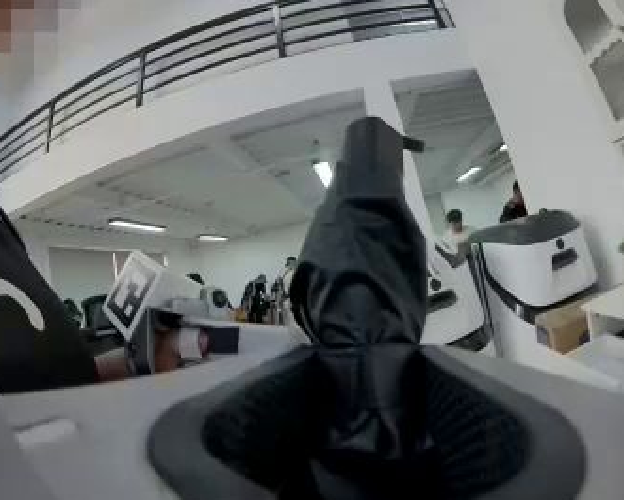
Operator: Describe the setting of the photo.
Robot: It is a white-walled indoor workspace with ceiling lights and a railed upper level.
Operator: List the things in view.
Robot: A black-covered device, white and dark grey machines, a cardboard box, a black-and-white square marker, people, ceiling lights and a black railing.
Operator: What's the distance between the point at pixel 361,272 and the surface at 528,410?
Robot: 0.07 meters
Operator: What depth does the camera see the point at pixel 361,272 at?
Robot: 0.11 meters
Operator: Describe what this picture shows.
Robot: A wide-angle view of a white indoor workspace with a black-covered device in the foreground, white and dark grey machines on the right, a few people in the background, and a black-railed balcony above.
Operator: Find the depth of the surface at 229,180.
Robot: 4.03 meters
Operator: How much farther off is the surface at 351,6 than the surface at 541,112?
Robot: 1.03 meters
